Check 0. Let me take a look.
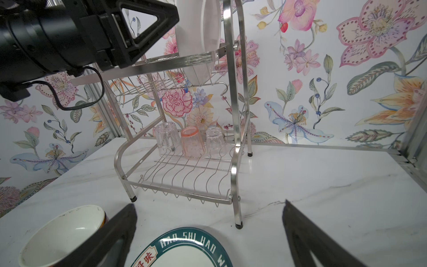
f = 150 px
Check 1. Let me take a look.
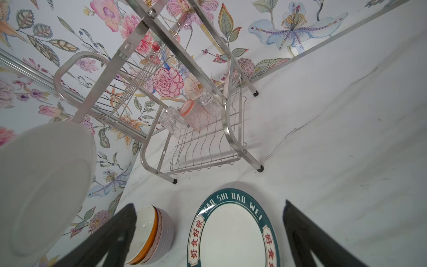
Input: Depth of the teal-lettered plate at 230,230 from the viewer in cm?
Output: 30.5 cm
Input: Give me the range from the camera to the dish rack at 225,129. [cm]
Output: 27.4 cm
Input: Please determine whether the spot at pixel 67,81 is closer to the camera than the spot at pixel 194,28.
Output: no
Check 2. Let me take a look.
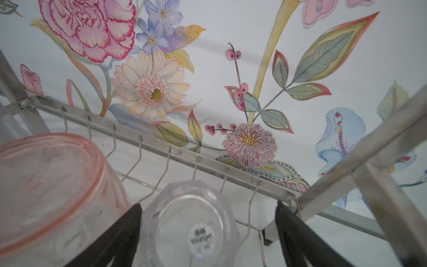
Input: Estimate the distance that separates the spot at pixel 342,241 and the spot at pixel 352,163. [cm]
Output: 19.0 cm
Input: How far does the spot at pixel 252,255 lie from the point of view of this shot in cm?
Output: 17.3 cm
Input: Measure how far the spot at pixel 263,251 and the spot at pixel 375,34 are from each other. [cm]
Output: 25.1 cm
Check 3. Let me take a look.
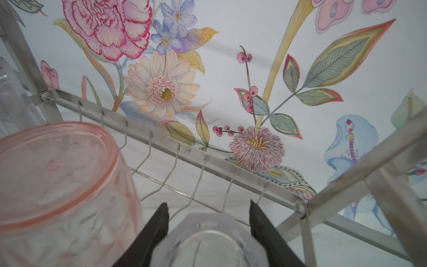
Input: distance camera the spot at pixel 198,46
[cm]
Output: 20.9 cm
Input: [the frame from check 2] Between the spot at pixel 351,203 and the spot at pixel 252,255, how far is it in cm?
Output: 22.0 cm
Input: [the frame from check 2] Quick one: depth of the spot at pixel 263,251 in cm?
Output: 17.6 cm
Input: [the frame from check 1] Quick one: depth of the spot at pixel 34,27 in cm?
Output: 52.4 cm
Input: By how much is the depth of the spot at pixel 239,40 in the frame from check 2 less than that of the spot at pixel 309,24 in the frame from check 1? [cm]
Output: 23.1 cm
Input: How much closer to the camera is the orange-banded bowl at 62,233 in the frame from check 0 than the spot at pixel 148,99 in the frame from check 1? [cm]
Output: 42.2 cm
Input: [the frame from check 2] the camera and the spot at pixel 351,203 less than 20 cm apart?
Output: no
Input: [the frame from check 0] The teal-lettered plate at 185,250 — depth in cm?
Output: 29.2 cm
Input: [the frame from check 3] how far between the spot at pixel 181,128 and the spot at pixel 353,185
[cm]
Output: 23.9 cm
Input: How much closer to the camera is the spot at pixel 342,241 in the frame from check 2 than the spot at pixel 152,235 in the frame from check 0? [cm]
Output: 13.7 cm
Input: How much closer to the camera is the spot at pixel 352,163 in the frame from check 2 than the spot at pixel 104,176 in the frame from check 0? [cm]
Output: 46.4 cm
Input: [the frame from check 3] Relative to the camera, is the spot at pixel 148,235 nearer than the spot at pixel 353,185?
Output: yes
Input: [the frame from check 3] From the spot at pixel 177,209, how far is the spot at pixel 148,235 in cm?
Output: 13.5 cm
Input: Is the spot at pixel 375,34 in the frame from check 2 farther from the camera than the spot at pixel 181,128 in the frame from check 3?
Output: no
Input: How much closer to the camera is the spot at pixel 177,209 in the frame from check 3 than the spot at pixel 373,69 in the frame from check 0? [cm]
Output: 20.3 cm
